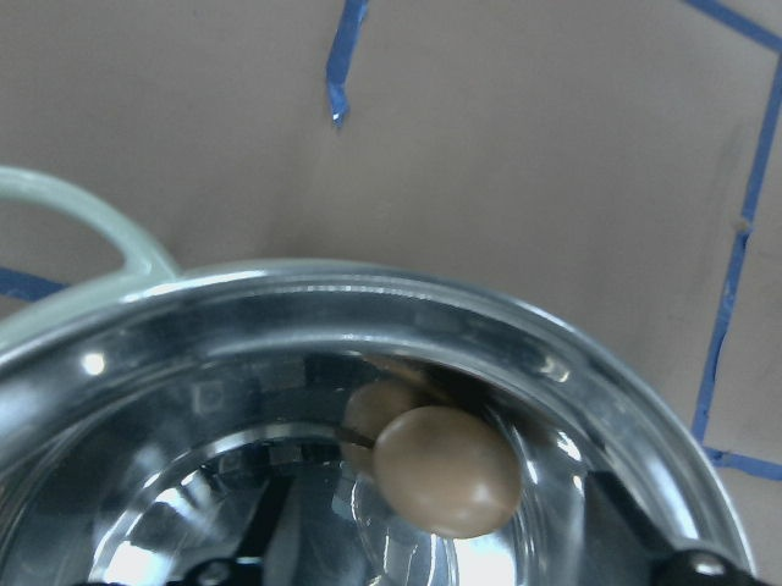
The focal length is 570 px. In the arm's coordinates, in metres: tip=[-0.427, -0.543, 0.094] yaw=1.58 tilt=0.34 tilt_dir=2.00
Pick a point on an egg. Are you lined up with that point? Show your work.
Egg: pixel (446, 470)
Going straight down, the gripper lands at: (409, 473)
Error right in the image ≈ 0.012 m
Error up in the image ≈ 0.001 m
Image right, in the arm's axes = (cos(yaw), sin(yaw)) = (cos(1.58), sin(1.58)) = (-0.009, 1.000)
Image up, in the arm's axes = (-sin(yaw), cos(yaw)) = (-1.000, -0.009)
Move = error right · image right + error up · image up = 0.012 · (-0.009, 1.000) + 0.001 · (-1.000, -0.009) = (-0.001, 0.012) m
Goal = tip + move = (-0.427, -0.543) + (-0.001, 0.012) = (-0.428, -0.531) m
Length of the move = √((-0.001)² + 0.012²) = 0.012 m
Lined up (within 0.02 m)? 0.012 < 0.02, so yes
